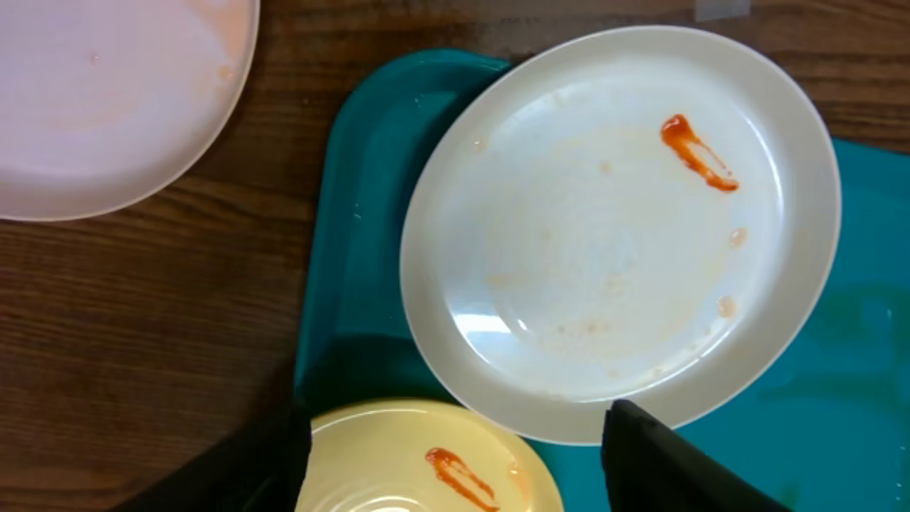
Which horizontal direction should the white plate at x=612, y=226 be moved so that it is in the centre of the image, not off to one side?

left

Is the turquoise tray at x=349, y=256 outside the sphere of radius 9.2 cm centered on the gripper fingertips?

Yes.

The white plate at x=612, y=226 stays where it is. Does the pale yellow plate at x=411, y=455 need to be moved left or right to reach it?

right

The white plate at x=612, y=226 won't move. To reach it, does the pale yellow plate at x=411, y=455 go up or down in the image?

up

